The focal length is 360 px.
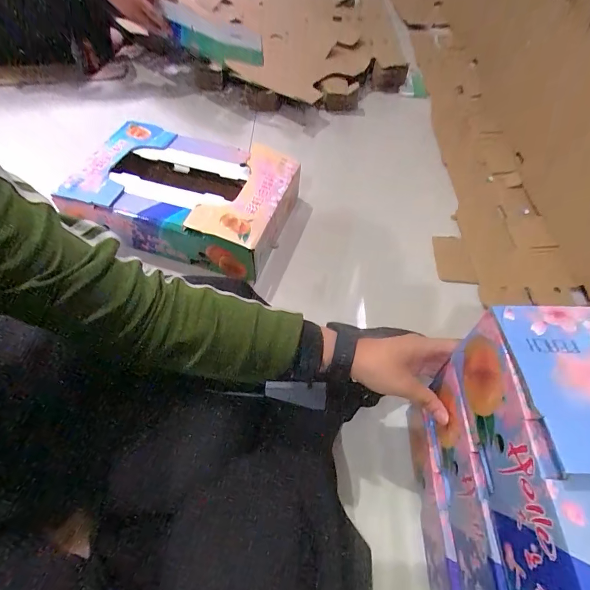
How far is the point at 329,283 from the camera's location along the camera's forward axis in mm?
1034

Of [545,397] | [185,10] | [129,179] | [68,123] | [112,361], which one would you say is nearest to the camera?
[545,397]

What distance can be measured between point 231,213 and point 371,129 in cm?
43.8

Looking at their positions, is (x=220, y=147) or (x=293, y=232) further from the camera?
(x=293, y=232)

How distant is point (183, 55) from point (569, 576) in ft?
3.849

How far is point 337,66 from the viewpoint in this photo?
1.077 m

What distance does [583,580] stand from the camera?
20.1cm

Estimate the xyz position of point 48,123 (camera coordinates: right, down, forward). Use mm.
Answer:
(-941, -656, 1369)

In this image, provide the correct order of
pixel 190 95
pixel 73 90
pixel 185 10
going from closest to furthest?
1. pixel 185 10
2. pixel 190 95
3. pixel 73 90

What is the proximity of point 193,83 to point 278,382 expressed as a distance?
0.954 metres

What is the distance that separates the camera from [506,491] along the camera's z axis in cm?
26.9

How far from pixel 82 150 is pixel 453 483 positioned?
161.4 cm

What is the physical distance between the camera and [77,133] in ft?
4.497

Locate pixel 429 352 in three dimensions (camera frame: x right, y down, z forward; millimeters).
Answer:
(143, 61, 382)

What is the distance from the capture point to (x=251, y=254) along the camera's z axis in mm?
587

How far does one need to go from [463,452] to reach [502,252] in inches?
19.78

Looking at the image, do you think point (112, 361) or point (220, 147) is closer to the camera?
point (112, 361)

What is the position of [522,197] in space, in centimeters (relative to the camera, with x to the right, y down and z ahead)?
(52.0, -22.4, 81.9)

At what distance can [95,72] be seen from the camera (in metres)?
1.004

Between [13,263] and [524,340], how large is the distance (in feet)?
1.289

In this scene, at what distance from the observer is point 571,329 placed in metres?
0.280

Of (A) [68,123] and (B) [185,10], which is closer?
(B) [185,10]

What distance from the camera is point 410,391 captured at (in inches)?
15.26
